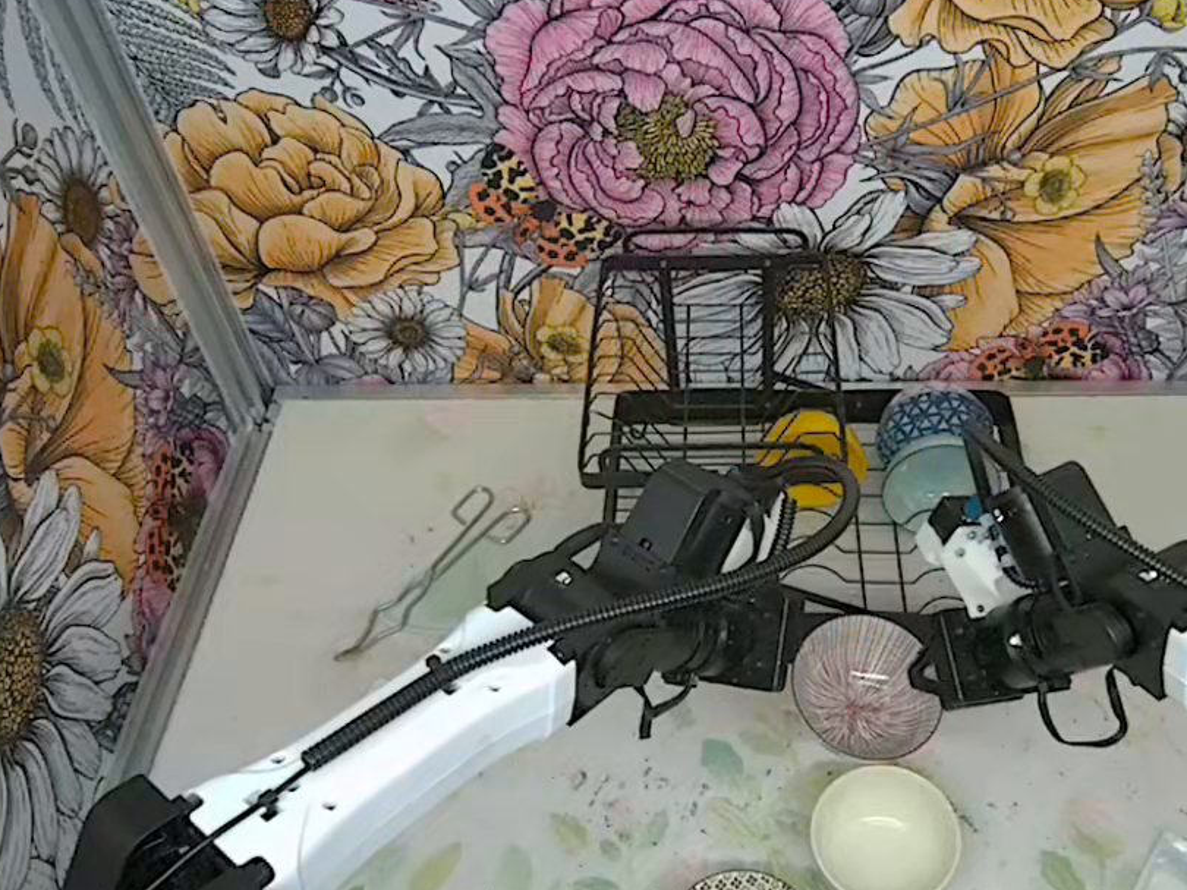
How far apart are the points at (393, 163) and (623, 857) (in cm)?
67.4
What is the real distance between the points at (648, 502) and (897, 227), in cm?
59.2
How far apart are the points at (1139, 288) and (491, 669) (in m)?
0.896
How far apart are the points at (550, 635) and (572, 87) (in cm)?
62.7
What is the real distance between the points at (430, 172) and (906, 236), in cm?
47.0
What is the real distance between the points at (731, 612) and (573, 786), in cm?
32.0
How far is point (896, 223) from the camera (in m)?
1.113
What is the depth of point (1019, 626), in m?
0.724
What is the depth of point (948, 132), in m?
1.041
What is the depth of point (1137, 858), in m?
0.901
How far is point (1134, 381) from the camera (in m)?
1.293
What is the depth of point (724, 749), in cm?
96.3
